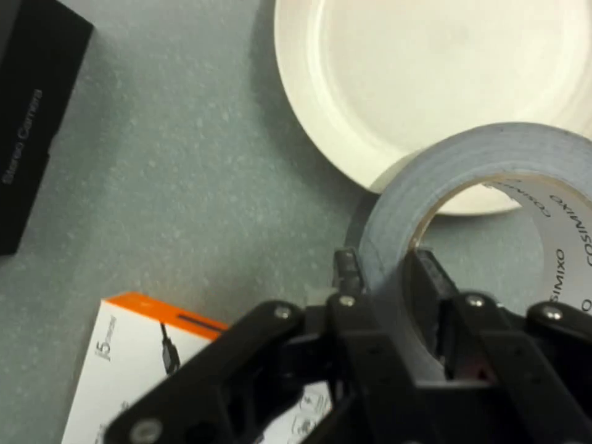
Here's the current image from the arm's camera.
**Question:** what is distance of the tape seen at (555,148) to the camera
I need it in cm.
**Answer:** 16.6 cm

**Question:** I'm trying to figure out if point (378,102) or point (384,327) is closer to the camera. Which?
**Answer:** Point (384,327)

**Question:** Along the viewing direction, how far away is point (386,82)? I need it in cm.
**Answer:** 33.1 cm

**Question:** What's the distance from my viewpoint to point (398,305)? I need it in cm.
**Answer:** 16.7 cm

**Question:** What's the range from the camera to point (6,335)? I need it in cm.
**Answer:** 39.0 cm

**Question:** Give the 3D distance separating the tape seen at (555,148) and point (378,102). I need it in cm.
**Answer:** 18.0 cm

